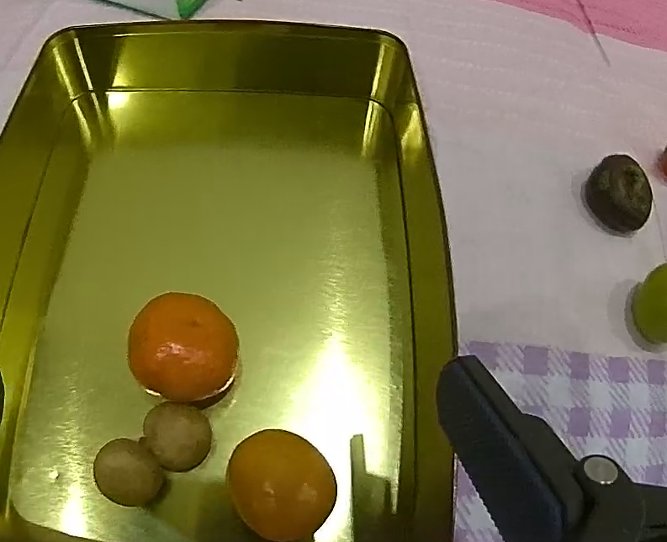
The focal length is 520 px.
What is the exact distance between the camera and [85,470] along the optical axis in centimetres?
17.2

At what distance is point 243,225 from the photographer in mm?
227

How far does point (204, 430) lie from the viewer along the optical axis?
172 mm

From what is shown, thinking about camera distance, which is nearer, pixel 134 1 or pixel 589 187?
pixel 589 187

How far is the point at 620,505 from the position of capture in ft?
0.221

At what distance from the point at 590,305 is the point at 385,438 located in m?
0.120

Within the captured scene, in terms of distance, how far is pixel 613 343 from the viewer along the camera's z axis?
0.226m

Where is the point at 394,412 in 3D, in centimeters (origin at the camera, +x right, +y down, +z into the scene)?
(2.6, 5.6, 20.1)

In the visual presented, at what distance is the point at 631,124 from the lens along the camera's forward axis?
0.963 feet

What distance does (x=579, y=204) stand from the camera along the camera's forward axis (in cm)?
25.8

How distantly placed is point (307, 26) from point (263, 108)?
2.02 inches

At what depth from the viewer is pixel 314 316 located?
213mm

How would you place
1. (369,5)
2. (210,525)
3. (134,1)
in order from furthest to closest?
(369,5), (134,1), (210,525)

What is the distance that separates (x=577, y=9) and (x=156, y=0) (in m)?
0.320

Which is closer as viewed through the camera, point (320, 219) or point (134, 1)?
point (320, 219)

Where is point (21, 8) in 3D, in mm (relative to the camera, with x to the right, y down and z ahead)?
(-213, -183, 280)

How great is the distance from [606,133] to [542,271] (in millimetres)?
119

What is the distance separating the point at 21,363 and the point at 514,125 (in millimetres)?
277

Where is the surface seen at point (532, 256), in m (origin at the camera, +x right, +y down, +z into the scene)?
(0.098, -0.005, 0.240)

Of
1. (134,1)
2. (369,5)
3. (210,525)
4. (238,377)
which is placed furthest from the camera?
(369,5)

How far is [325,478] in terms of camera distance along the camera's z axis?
161 mm

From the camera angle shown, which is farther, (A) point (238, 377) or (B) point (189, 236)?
(B) point (189, 236)

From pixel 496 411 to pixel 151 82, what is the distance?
0.233 meters
